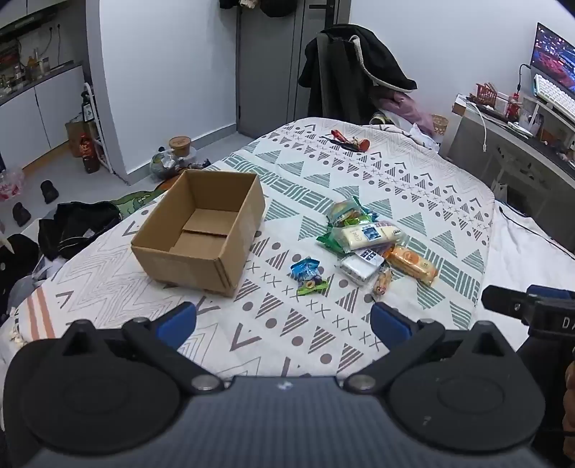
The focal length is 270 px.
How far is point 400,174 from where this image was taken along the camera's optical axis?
0.67 meters

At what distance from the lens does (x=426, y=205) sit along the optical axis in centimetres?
57.5

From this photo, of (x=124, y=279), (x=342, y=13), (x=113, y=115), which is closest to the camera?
(x=124, y=279)

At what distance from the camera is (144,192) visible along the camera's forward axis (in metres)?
1.31

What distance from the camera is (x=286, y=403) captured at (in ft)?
0.17

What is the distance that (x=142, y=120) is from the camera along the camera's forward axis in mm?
1229

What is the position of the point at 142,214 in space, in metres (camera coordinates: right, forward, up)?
(-0.303, 0.518, 0.056)

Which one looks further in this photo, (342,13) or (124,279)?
(342,13)

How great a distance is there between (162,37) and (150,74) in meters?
0.23

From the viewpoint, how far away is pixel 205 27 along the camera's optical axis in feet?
3.85

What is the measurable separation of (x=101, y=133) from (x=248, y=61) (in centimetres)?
104.6

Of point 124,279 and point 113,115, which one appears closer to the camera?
point 124,279

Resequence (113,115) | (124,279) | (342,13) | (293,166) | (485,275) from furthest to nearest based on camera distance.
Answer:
(113,115)
(342,13)
(293,166)
(485,275)
(124,279)

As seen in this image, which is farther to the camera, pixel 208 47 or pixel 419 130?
pixel 208 47

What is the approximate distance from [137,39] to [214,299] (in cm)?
137.9

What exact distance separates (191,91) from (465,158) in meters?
1.56

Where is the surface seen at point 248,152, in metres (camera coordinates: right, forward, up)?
(-0.097, 0.713, 0.242)

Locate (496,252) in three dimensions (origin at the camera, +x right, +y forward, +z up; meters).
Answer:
(0.512, 0.493, -0.030)

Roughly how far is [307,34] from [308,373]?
1544mm

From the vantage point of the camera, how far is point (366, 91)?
100.0 cm

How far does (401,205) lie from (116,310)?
609mm

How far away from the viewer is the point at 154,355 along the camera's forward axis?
6.6 cm

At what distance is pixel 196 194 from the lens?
1.686 ft
